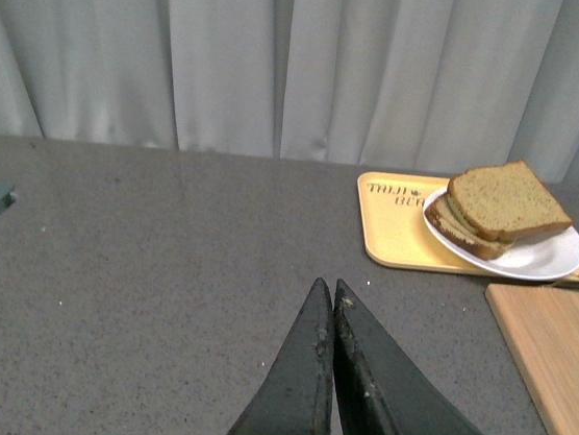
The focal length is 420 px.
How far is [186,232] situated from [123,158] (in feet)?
0.858

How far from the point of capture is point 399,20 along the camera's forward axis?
59.8cm

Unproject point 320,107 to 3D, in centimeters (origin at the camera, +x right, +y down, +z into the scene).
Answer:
(5.1, -18.1, 69.1)

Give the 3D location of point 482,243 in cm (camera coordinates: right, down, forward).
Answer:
(23.9, 3.2, 51.4)

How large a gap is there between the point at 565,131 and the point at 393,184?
0.299 meters

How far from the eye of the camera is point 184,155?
0.753 metres

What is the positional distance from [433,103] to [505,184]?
0.621ft

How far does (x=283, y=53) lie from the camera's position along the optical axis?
25.96 inches

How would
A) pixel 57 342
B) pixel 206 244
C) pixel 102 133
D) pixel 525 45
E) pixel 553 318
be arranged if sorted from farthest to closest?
pixel 102 133
pixel 525 45
pixel 206 244
pixel 553 318
pixel 57 342

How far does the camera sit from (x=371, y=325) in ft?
0.265

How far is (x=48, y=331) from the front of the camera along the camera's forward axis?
41.0 cm

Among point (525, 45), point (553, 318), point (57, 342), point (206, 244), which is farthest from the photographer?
point (525, 45)

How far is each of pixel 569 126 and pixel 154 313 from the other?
0.702m

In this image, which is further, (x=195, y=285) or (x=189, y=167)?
(x=189, y=167)

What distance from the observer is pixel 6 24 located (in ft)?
2.157

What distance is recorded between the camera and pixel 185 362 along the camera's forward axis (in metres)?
0.389

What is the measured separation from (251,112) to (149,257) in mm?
317

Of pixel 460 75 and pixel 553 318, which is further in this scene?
pixel 460 75

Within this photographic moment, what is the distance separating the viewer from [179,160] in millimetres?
740

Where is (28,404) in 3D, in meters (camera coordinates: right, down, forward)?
(-0.220, 0.157, 0.345)

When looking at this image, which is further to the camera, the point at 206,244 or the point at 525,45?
the point at 525,45

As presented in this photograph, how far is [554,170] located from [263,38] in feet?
1.811

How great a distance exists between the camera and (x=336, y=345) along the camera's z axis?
84 millimetres
